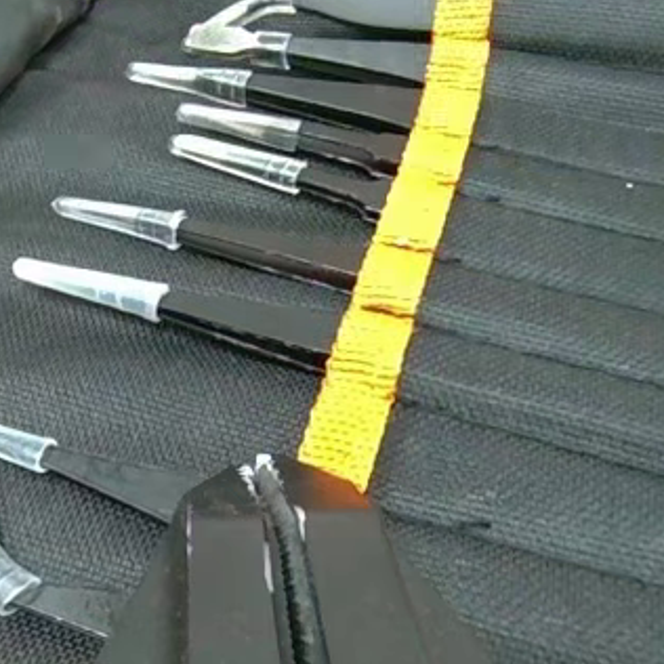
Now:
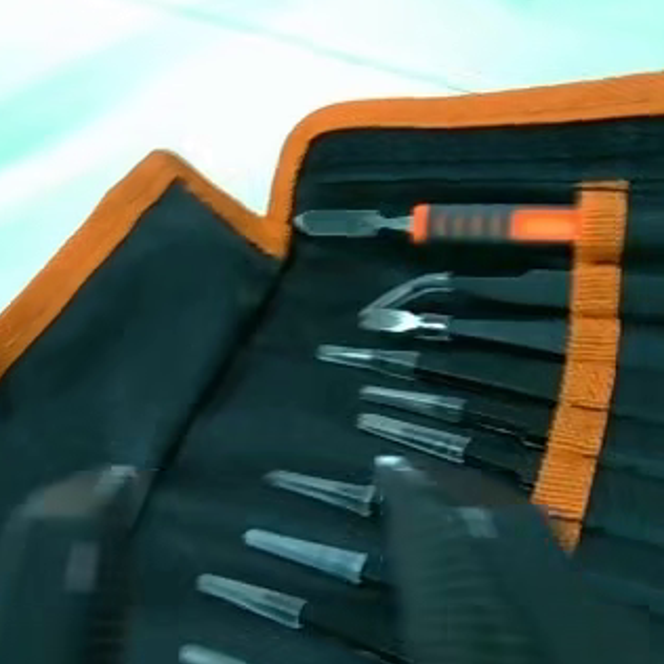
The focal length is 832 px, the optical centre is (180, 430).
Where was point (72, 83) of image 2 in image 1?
out of view
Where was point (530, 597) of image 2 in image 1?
on the gripper
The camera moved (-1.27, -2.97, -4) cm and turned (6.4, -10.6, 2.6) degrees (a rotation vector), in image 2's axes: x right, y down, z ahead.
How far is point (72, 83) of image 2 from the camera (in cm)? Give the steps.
Match in image 1: out of view, so can't triangulate
Estimated depth ~ 34.7 cm
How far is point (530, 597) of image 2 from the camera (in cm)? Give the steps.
Match in image 1: it moves with the camera, so can't triangulate
Estimated depth ~ 6.6 cm
